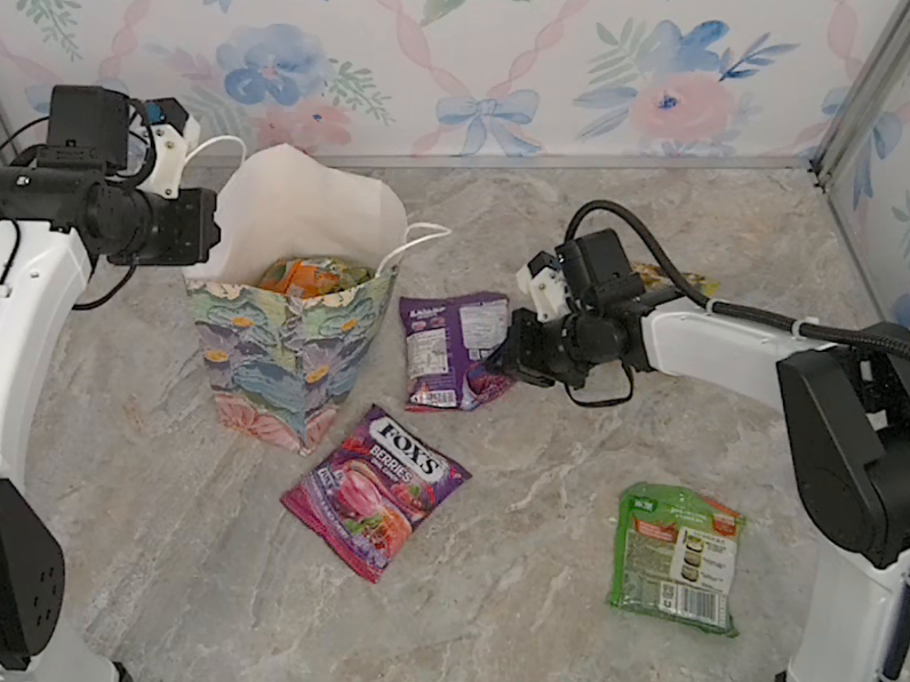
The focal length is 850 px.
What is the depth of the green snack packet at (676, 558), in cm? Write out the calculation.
True size ≈ 12.6 cm
Endpoints: (613, 553), (739, 563)
Size in pixels = √((739 - 613)² + (563 - 553)²) = 126 px
Distance from the camera = focal length · true size / size in pixels = 850 · 12.6 / 126 = 85.0 cm
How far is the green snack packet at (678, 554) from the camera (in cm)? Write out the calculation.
True size ≈ 14.3 cm
Endpoints: (673, 623), (684, 485)
Size in pixels = √((684 - 673)² + (623 - 485)²) = 138 px
Distance from the camera = focal length · true size / size in pixels = 850 · 14.3 / 138 = 88.1 cm
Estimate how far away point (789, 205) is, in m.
1.19
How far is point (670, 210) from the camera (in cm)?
118.1
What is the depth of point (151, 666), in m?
0.81
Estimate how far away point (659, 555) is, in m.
0.87
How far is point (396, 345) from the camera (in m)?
1.04
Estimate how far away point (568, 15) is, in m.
1.09
